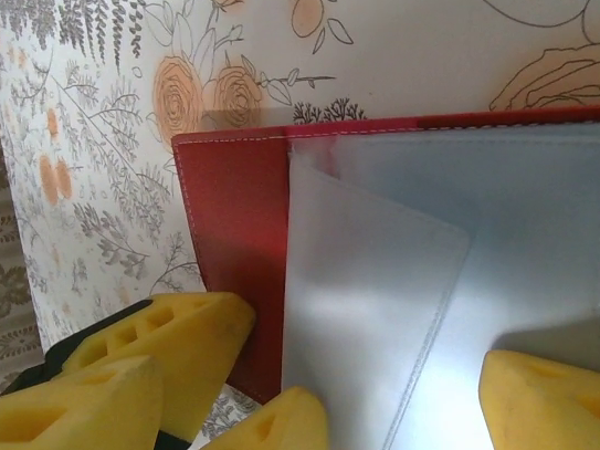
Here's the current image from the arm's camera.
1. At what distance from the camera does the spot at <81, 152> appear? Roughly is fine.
about 11 inches
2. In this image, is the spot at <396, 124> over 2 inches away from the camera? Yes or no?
yes
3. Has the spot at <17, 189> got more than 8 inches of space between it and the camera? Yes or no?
yes
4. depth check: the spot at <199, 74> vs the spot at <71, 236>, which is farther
the spot at <71, 236>
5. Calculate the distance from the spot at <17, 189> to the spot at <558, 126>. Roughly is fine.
about 19 inches
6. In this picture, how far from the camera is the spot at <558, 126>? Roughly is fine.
about 3 inches
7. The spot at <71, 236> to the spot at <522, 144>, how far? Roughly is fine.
about 13 inches
